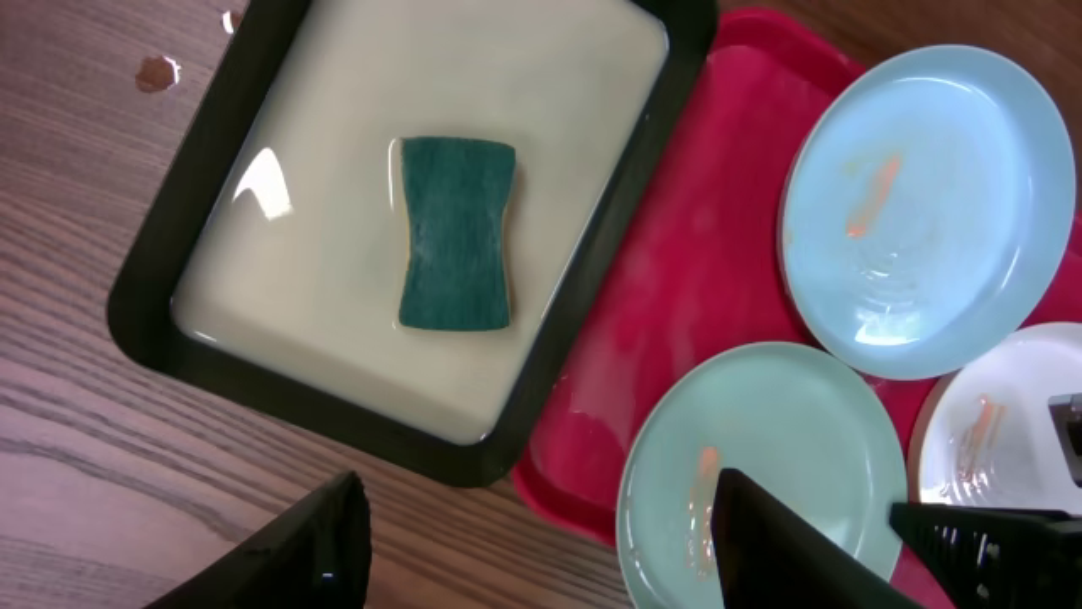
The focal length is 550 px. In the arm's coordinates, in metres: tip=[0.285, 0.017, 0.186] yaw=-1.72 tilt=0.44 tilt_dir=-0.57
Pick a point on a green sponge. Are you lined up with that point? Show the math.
Green sponge: at (457, 170)
Where the gripper would land: (469, 347)
Offset right in the picture ~ -0.008 m
Offset up in the picture ~ 0.087 m
Picture right, in the arm's axes = (cos(yaw), sin(yaw)) = (cos(-1.72), sin(-1.72)) = (-0.149, -0.989)
Picture up, in the arm's axes = (-sin(yaw), cos(yaw)) = (0.989, -0.149)
Move = offset right * picture right + offset up * picture up = -0.008 * (-0.149, -0.989) + 0.087 * (0.989, -0.149) = (0.087, -0.005) m
Goal = tip + move = (0.285, 0.017) + (0.087, -0.005) = (0.372, 0.012) m
Distance to move = sqrt(0.087**2 + (-0.005)**2) = 0.087 m
Lined up (within 0.02 m)? 0.087 >= 0.02, so no
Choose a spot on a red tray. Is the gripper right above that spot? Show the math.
Red tray: at (694, 301)
Where the gripper would land: (469, 347)
Offset right in the picture ~ 0.126 m
Offset up in the picture ~ 0.024 m
Picture right, in the arm's axes = (cos(yaw), sin(yaw)) = (cos(-1.72), sin(-1.72)) = (-0.149, -0.989)
Picture up, in the arm's axes = (-sin(yaw), cos(yaw)) = (0.989, -0.149)
Move = offset right * picture right + offset up * picture up = 0.126 * (-0.149, -0.989) + 0.024 * (0.989, -0.149) = (0.005, -0.128) m
Goal = tip + move = (0.285, 0.017) + (0.005, -0.128) = (0.290, -0.111) m
Distance to move = sqrt(0.005**2 + (-0.128)**2) = 0.128 m
Lined up (within 0.02 m)? 0.128 >= 0.02, so no
